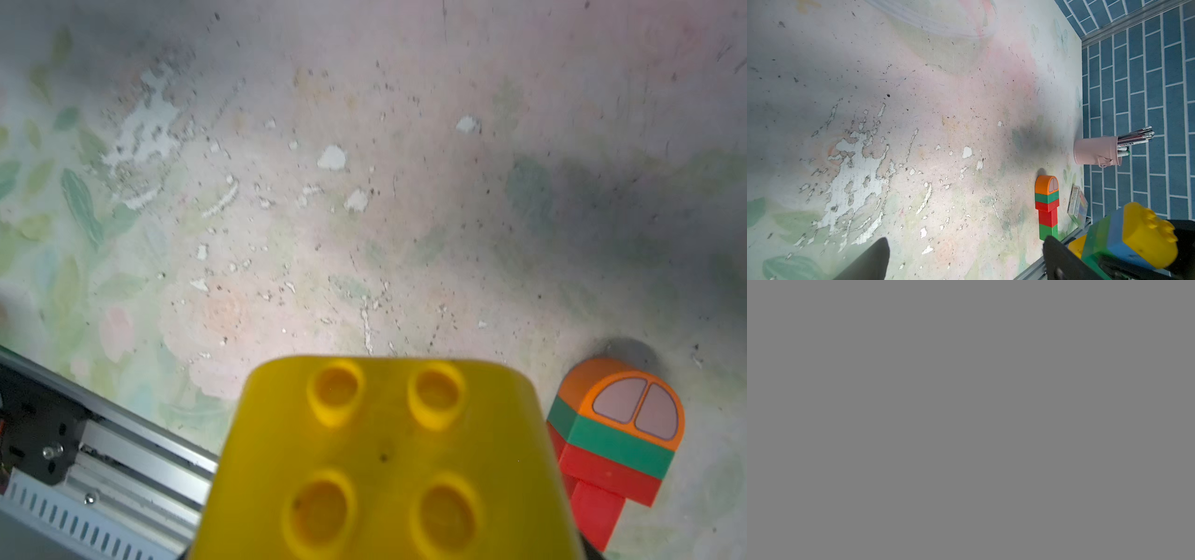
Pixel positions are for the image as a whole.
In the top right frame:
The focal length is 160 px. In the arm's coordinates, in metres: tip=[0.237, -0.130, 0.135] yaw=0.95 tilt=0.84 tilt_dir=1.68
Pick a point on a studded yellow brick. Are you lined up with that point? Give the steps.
Studded yellow brick: at (1146, 237)
Spot straight below the gripper: (899, 198)
Offset right in the picture ~ 0.184 m
Offset up in the picture ~ -0.028 m
Picture right, in the arm's axes = (cos(yaw), sin(yaw)) = (cos(0.95), sin(0.95)) = (0.582, 0.813)
Picture up, in the arm's axes = (-sin(yaw), cos(yaw)) = (-0.813, 0.582)
Move = offset right * picture right + offset up * picture up = 0.184 * (0.582, 0.813) + (-0.028) * (-0.813, 0.582) = (0.130, 0.133) m
Goal = tip + move = (0.237, -0.130) + (0.130, 0.133) = (0.367, 0.003) m
Distance to move = sqrt(0.130**2 + 0.133**2) = 0.186 m
Lined up (within 0.02 m)? 0.186 >= 0.02, so no
